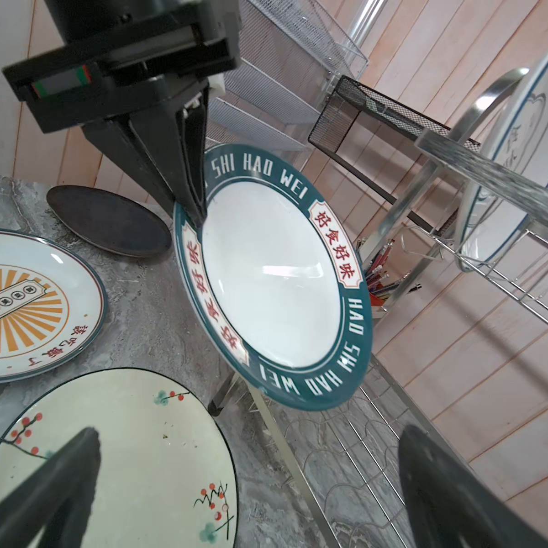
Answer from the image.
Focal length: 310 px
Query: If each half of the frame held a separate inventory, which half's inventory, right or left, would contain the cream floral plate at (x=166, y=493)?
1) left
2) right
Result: 1) left
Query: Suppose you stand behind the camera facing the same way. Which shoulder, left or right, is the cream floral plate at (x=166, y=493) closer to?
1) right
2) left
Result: 2) left
